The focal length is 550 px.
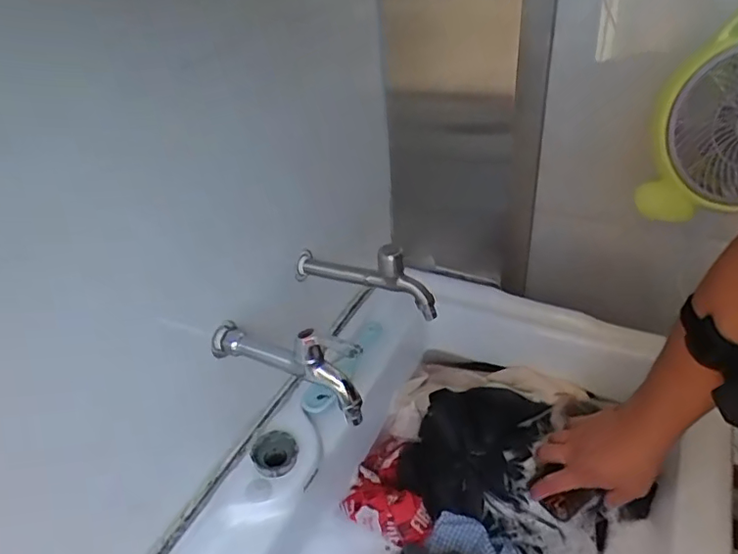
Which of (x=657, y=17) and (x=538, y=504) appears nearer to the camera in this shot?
(x=538, y=504)

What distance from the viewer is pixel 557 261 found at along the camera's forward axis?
104.2 cm

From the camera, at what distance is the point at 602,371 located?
2.637ft

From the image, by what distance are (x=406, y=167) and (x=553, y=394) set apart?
0.433 metres

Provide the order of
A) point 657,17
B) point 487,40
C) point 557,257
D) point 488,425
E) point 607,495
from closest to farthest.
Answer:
point 607,495 < point 488,425 < point 657,17 < point 557,257 < point 487,40

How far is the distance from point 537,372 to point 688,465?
0.886 feet

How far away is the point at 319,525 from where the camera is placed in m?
0.680

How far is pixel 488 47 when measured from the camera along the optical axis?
145.9 centimetres

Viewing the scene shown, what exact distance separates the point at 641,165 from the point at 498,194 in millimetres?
260

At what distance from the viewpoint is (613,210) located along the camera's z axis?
3.370 feet

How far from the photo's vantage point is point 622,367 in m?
0.788

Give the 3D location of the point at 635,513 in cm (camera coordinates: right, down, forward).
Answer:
(31.1, 27.5, 63.8)

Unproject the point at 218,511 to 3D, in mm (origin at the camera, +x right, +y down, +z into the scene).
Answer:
(-159, 248, 580)

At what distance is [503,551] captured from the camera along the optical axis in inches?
24.92

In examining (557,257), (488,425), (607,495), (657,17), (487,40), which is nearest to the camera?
(607,495)

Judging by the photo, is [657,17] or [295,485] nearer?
[295,485]

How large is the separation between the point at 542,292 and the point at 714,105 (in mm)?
471

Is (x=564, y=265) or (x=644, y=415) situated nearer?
(x=644, y=415)

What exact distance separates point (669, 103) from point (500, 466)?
503mm

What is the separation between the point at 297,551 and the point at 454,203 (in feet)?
2.061

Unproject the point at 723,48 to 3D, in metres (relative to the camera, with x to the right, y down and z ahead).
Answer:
(0.412, -0.265, 0.636)

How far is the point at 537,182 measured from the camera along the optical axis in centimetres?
98.0

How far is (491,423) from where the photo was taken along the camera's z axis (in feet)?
2.520
